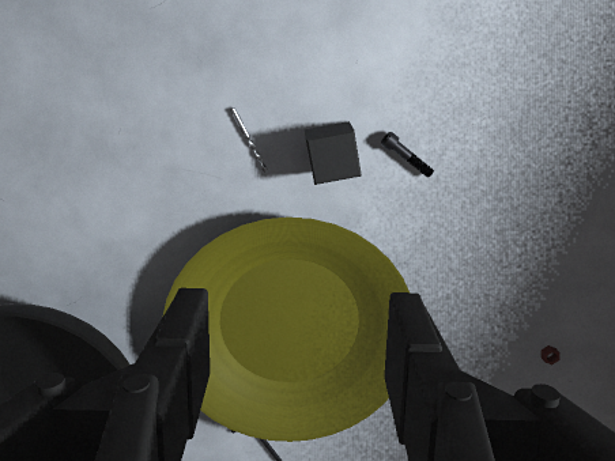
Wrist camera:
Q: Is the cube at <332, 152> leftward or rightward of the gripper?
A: Right
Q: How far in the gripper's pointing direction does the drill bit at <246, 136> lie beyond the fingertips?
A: About 0.281 meters
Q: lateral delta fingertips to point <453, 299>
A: Right: 0.124 meters
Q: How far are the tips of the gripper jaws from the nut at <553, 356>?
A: About 0.413 meters
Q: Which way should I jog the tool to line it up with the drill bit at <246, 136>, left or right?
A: Left
